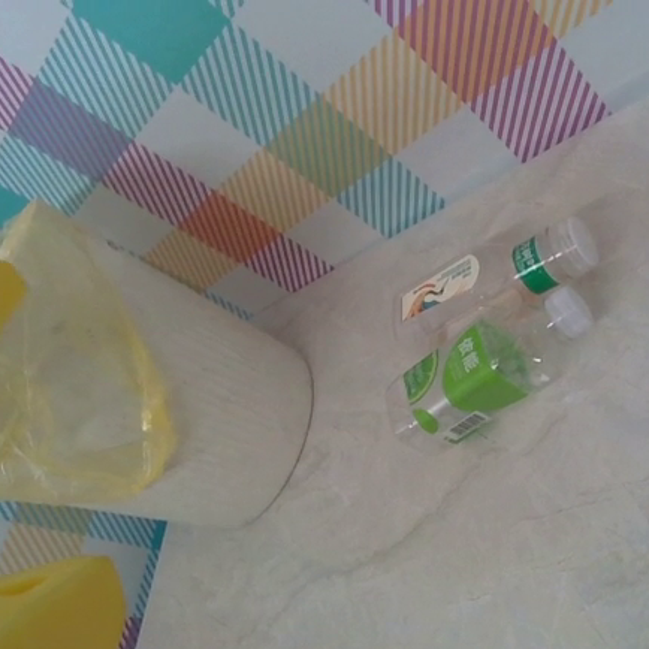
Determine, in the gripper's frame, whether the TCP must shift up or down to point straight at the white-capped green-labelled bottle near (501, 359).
Move the gripper down.

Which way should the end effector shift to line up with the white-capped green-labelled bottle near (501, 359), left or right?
Should be right.

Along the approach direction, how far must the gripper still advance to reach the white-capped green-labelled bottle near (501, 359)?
Approx. 294 mm.

